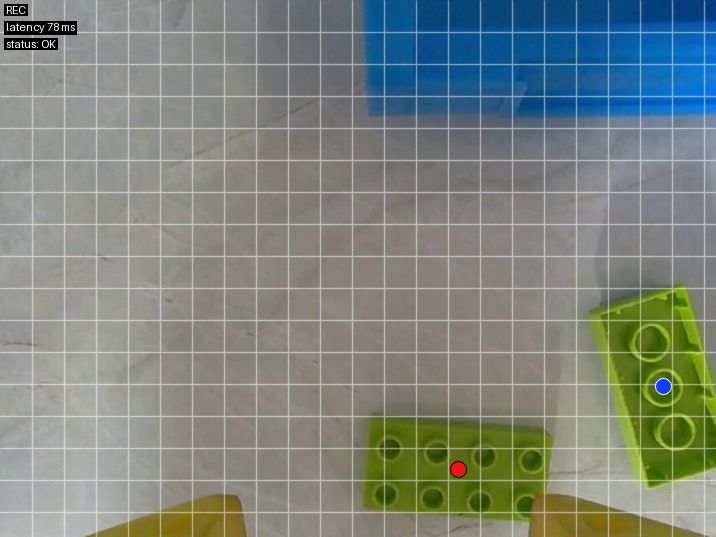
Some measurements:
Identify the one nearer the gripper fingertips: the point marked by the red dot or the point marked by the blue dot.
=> The point marked by the red dot
